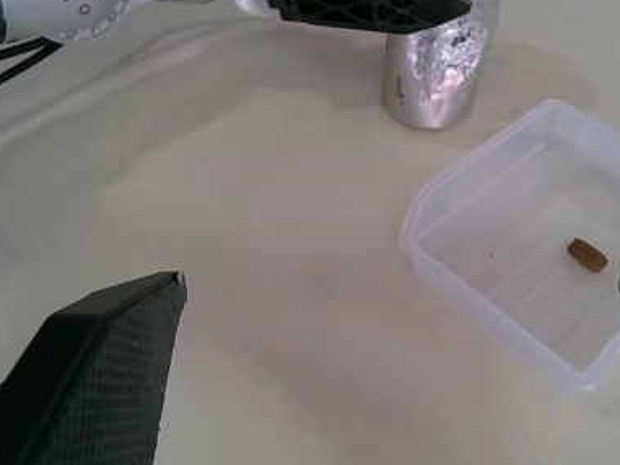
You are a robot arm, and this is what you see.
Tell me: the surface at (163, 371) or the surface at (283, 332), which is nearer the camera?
The surface at (163, 371) is closer to the camera.
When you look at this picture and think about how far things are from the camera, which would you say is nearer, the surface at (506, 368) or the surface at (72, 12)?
The surface at (506, 368) is closest.
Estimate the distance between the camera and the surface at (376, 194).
Around 33.6 centimeters.
